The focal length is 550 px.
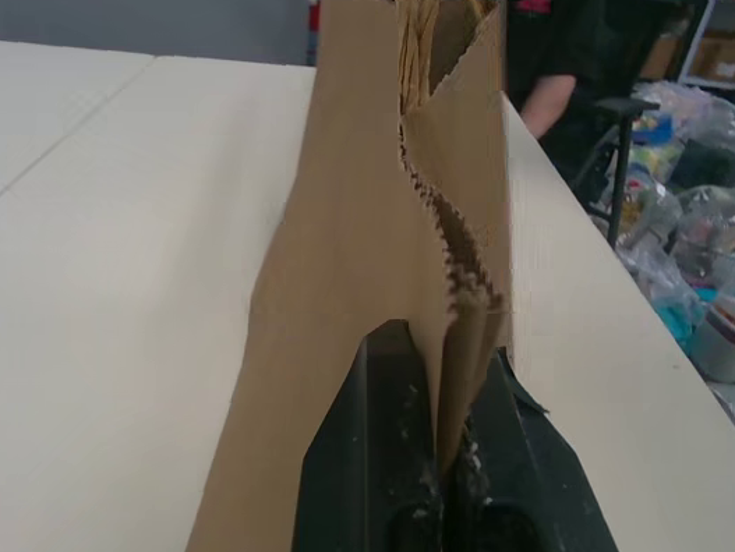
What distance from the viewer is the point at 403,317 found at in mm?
87

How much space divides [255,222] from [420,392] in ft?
0.891

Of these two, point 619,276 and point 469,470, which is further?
point 619,276

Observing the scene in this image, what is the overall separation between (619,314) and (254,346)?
196 millimetres

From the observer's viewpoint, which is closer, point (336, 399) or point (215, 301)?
point (336, 399)

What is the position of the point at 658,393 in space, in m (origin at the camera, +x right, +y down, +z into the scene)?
(0.135, 0.055, 0.251)

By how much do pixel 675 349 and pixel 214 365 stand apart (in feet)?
0.750

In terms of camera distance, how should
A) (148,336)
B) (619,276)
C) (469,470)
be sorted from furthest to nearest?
(619,276)
(148,336)
(469,470)

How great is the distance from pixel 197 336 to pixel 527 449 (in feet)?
0.667

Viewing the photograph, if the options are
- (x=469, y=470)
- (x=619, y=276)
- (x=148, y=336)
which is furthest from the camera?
(x=619, y=276)

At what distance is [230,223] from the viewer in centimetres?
32.4

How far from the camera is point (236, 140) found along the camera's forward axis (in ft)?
1.390

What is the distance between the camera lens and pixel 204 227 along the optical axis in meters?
0.317

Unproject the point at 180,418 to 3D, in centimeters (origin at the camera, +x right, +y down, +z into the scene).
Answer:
(-7.0, 5.4, 20.6)

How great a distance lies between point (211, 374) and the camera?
8.89 inches

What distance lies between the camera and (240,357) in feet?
0.772

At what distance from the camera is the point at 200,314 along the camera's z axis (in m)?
0.255

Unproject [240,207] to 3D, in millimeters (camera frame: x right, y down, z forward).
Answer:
(-77, -42, 340)

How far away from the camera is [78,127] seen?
418 mm

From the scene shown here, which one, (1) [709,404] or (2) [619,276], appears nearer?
(1) [709,404]

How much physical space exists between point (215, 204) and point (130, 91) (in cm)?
22.8

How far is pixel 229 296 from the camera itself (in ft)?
0.880
